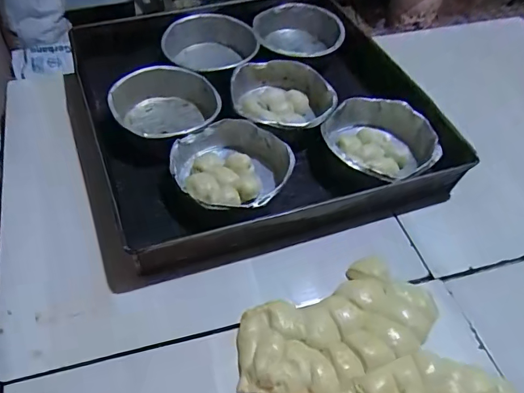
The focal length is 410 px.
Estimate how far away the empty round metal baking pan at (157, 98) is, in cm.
59.7
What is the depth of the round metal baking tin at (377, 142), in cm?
57.5
